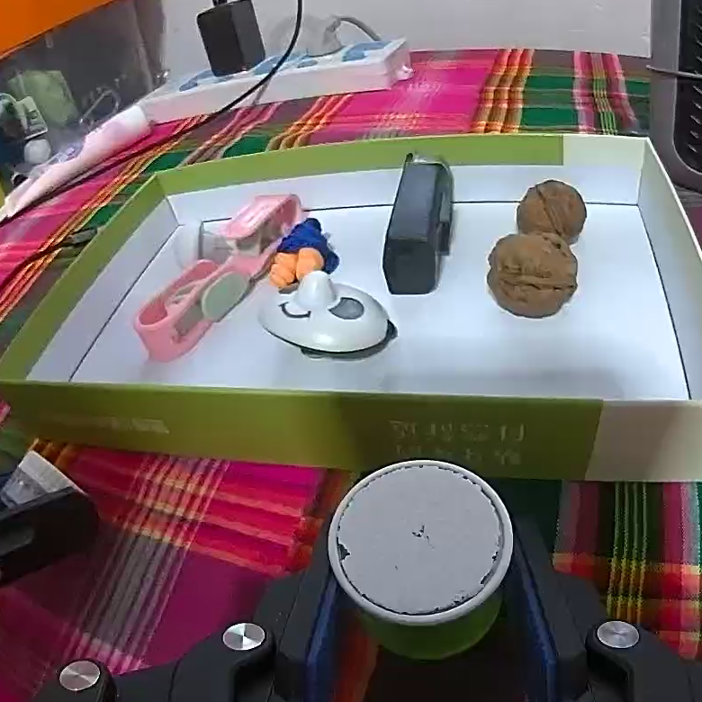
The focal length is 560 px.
> Cutting a taut straight cable from the camera to each object, which object, the white round gadget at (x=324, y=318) or the green white-lidded cup, gets the longer cable?
the white round gadget
> Compared with the green white-lidded cup, does the white round gadget have more room between it and the photo's top edge?
no
